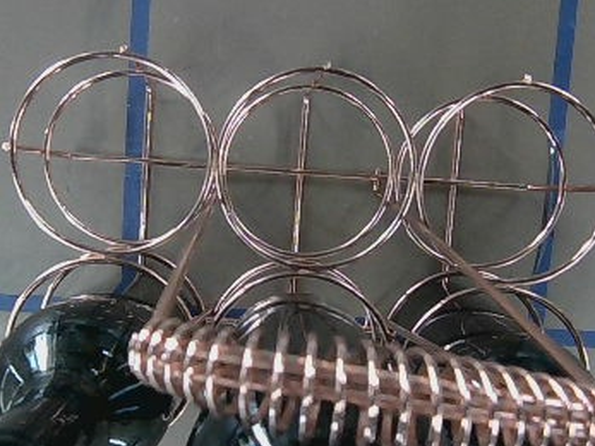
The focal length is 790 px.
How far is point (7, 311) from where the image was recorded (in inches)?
17.83

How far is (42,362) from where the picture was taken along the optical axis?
28.7 cm

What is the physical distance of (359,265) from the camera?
0.46 metres

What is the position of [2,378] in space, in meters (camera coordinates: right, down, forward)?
(-0.110, 0.058, 0.290)

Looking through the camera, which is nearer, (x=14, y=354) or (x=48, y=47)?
(x=14, y=354)

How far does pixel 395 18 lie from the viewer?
0.45m

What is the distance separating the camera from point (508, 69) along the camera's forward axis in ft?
1.49

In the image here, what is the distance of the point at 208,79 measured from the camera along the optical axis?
448 mm

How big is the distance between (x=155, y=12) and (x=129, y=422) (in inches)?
9.89

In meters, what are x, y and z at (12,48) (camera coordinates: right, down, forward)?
(-0.158, -0.096, 0.444)

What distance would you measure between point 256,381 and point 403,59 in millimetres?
343

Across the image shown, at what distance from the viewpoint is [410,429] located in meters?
0.14

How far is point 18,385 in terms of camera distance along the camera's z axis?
0.28m

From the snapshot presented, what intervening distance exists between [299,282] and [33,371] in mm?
199

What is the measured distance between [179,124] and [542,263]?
224mm

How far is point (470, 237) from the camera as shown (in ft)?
1.51

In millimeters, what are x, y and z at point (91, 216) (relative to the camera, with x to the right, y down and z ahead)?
(-117, -3, 451)

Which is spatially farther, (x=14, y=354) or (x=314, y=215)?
(x=314, y=215)

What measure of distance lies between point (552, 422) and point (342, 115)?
0.33m

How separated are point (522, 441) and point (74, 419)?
146 mm
